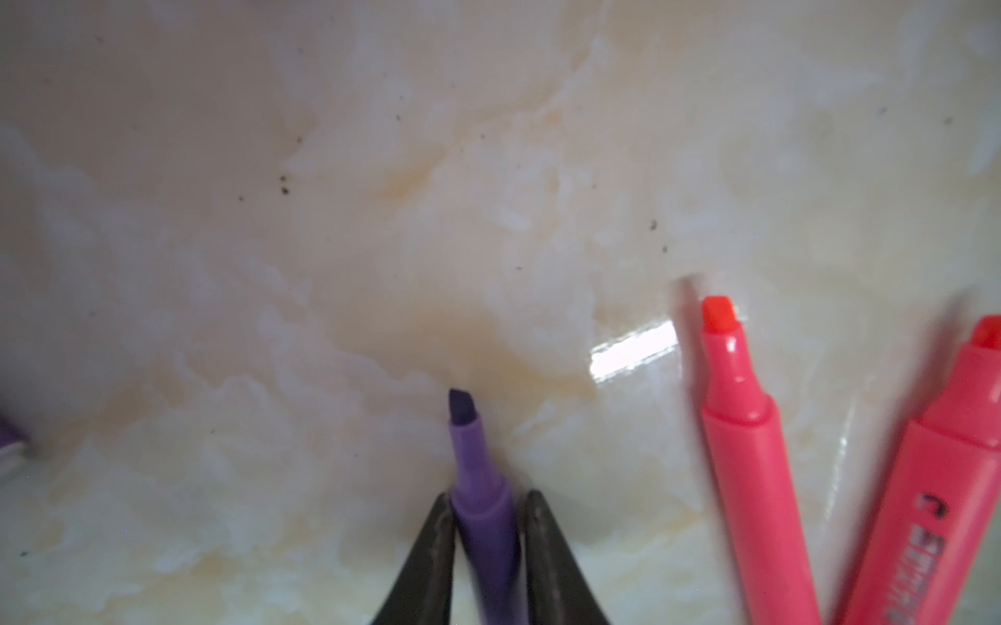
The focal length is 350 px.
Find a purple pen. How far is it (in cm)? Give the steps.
Pixel: (481, 493)
Opposite edges: (455, 514), (512, 498)
Span in pixels = √((512 - 455)² + (514 - 498)²) = 59 px
Real span ≈ 1.4 cm
Depth = focal length · real span / span in pixels = 350 · 1.4 / 59 = 8.3 cm
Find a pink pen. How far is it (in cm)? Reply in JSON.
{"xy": [742, 420], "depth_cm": 7.4}
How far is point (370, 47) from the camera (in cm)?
6.9
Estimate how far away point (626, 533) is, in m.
0.095
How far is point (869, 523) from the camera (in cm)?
9.2
